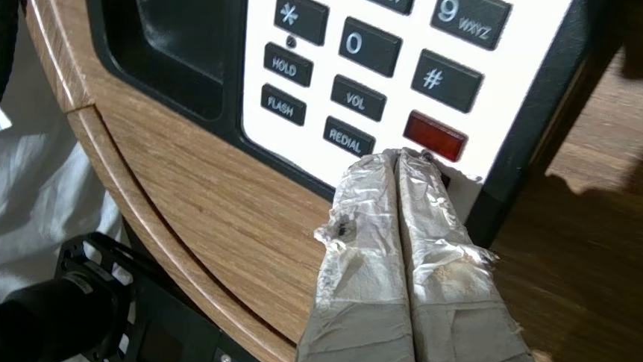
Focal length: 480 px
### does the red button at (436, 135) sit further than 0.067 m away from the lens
Yes

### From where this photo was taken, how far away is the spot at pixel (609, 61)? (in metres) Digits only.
0.12

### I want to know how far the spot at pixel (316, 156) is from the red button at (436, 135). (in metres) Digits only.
0.04

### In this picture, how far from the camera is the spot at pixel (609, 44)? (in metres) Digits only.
0.11

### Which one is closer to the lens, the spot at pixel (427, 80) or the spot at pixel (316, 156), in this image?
spot at pixel (427, 80)

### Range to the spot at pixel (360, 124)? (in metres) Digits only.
0.12

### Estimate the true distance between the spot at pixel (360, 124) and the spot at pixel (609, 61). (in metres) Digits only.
0.06

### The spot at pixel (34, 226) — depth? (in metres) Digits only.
0.63

